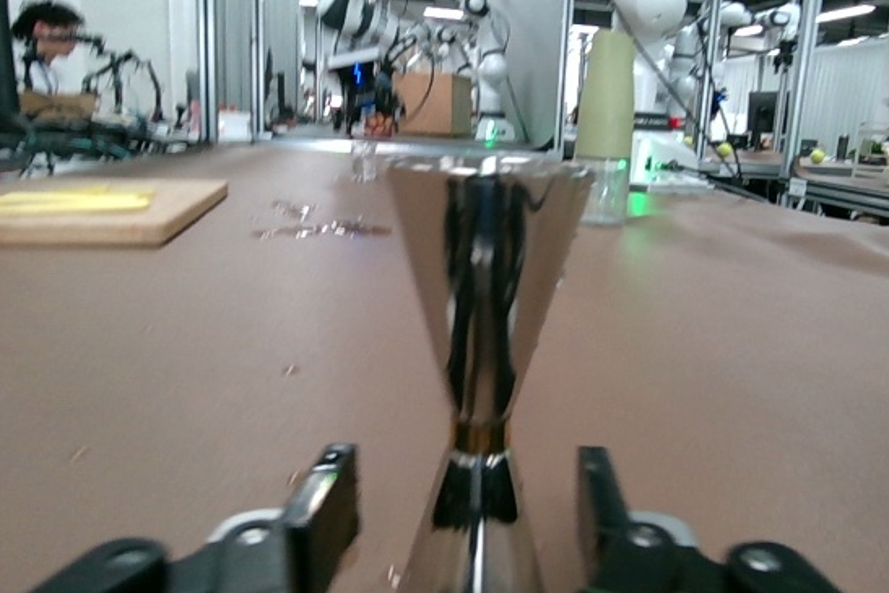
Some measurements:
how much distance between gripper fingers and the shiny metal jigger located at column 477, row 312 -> About 6.3 cm from the shiny metal jigger located at column 477, row 312.
